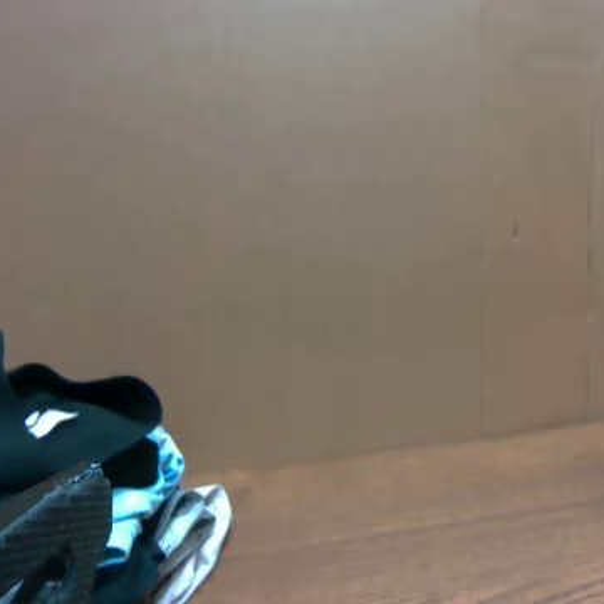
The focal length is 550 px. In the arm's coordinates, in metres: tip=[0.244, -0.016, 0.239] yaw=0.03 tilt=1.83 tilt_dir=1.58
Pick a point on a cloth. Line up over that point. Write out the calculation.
Cloth: at (202, 556)
Where the gripper would land: below the picture
Offset right in the picture ≈ -0.155 m
Offset up in the picture ≈ 0.323 m
Picture right, in the arm's axes = (cos(yaw), sin(yaw)) = (cos(0.03), sin(0.03)) = (1.000, 0.030)
Picture up, in the arm's axes = (-sin(yaw), cos(yaw)) = (-0.030, 1.000)
Move = offset right × picture right + offset up × picture up = -0.155 × (1.000, 0.030) + 0.323 × (-0.030, 1.000) = (-0.165, 0.318) m
New position = tip + move = (0.244, -0.016) + (-0.165, 0.318) = (0.079, 0.302) m
Distance to move = √((-0.165)² + 0.318²) = 0.358 m
Lined up before the move (within 0.02 m)? 0.358 ≥ 0.02, so no
